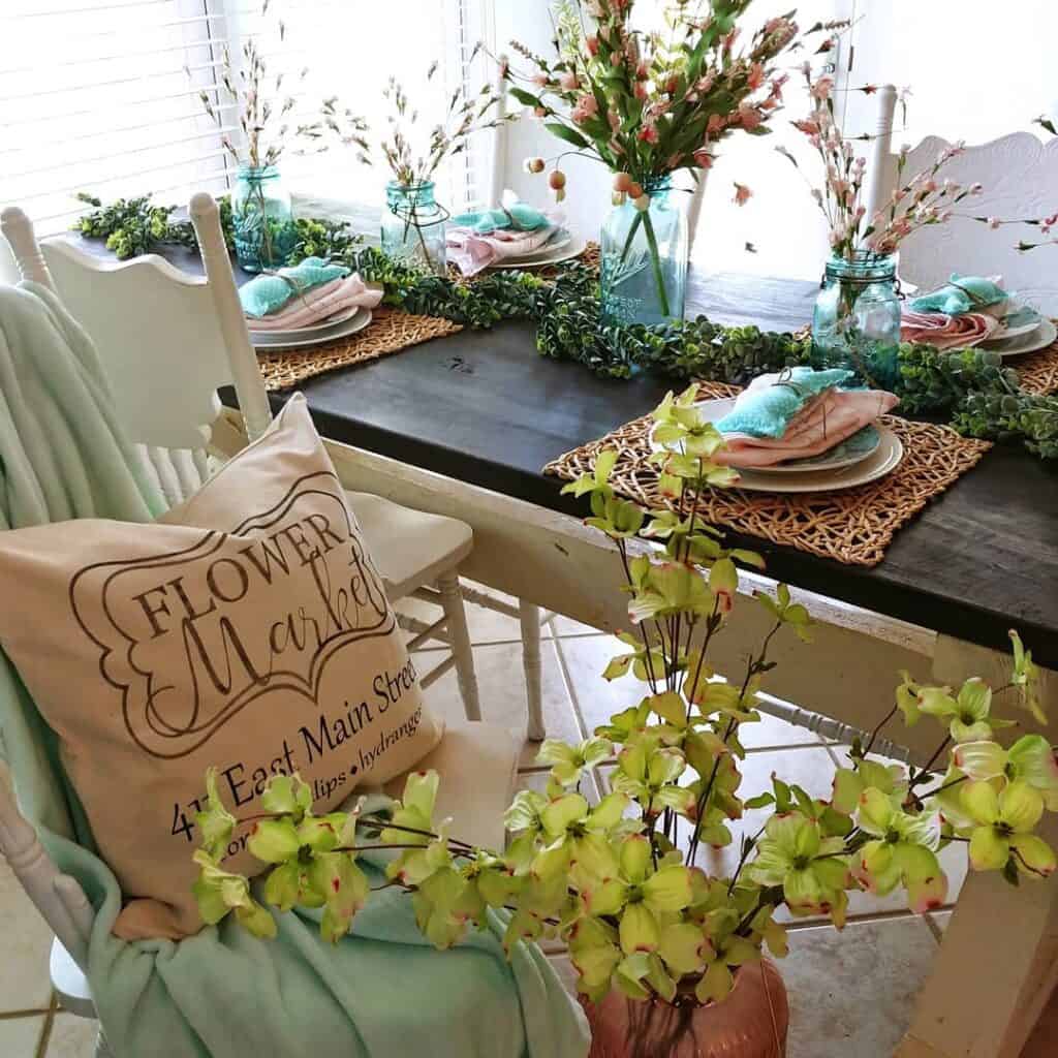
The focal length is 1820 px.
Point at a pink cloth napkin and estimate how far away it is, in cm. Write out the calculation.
Location: (808, 429)
Edges: (715, 460), (897, 397)
Span in pixels = √((897 − 715)² + (460 − 397)²) = 193 px
Physical span ≈ 21.2 cm
Depth = focal length × physical span ÷ span in pixels = 1820 × 21.2 ÷ 193 = 199.9 cm
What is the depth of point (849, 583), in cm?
183.7
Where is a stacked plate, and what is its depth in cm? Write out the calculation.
Location: (820, 468)
Edges: (651, 444), (898, 464)
Span in pixels = √((898 − 651)² + (464 − 444)²) = 248 px
Physical span ≈ 27.3 cm
Depth = focal length × physical span ÷ span in pixels = 1820 × 27.3 ÷ 248 = 200.3 cm
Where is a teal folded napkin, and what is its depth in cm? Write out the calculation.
Location: (778, 400)
Edges: (718, 430), (841, 368)
Span in pixels = √((841 − 718)² + (430 − 368)²) = 138 px
Physical span ≈ 15.1 cm
Depth = focal length × physical span ÷ span in pixels = 1820 × 15.1 ÷ 138 = 199.1 cm
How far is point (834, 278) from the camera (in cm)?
213.4
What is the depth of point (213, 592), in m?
1.80
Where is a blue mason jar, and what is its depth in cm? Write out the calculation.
Location: (645, 259)
Edges: (635, 322), (655, 180)
Span in pixels = √((655 − 635)² + (322 − 180)²) = 143 px
Physical span ≈ 18.8 cm
Depth = focal length × physical span ÷ span in pixels = 1820 × 18.8 ÷ 143 = 239.3 cm
